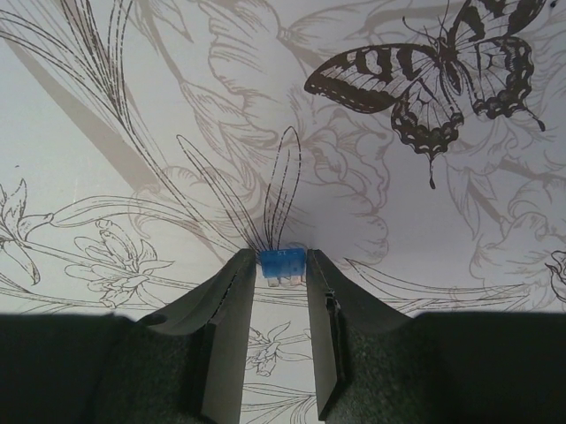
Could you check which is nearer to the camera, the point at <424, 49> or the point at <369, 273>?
Weighing the point at <424, 49> against the point at <369, 273> for camera distance, the nearer is the point at <424, 49>.

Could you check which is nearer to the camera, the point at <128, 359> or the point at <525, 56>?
Weighing the point at <128, 359> against the point at <525, 56> for camera distance, the nearer is the point at <128, 359>.

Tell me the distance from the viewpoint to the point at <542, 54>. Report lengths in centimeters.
The image puts the point at <542, 54> at a depth of 12.0 cm.

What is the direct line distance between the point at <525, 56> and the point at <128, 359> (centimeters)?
Taking depth into account, the point at <525, 56> and the point at <128, 359> are 14.9 cm apart.

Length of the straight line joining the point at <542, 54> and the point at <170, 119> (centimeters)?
The point at <542, 54> and the point at <170, 119> sit about 13.3 cm from each other.

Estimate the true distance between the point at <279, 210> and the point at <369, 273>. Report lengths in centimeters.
distance from the point at <279, 210> to the point at <369, 273> is roughly 5.2 cm

